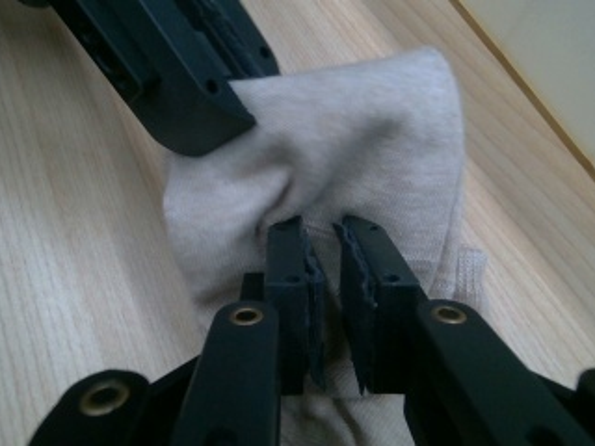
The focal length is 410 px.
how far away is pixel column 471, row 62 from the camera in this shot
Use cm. 16.9 centimetres
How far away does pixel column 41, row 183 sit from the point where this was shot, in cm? 12.2 centimetres
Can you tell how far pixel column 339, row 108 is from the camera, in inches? 3.0 inches
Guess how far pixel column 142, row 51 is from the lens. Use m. 0.077 metres
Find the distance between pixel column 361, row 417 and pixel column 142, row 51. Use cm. 9.0 centimetres
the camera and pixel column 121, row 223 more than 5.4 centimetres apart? yep
